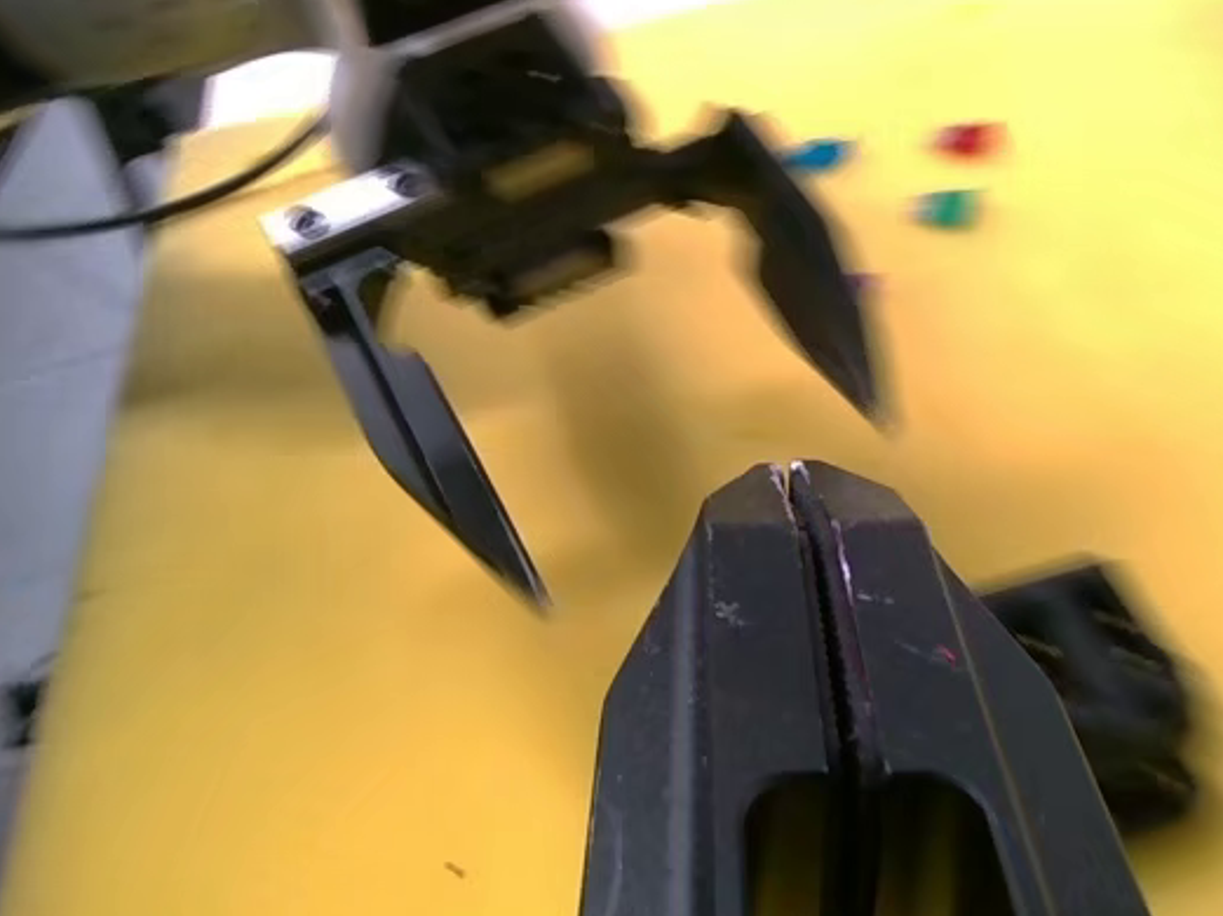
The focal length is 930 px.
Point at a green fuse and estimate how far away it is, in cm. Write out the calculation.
Location: (949, 207)
Edges: (916, 209), (977, 209)
Apparent size = 977 - 916 = 61 px
Actual size: about 2.0 cm
Distance = focal length * actual size / apparent size = 930 * 2.0 / 61 = 30.5 cm
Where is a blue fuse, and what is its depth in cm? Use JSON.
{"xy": [818, 153], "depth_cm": 34.4}
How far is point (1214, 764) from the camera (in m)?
0.170
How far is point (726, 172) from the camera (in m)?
0.209
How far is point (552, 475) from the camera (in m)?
0.236
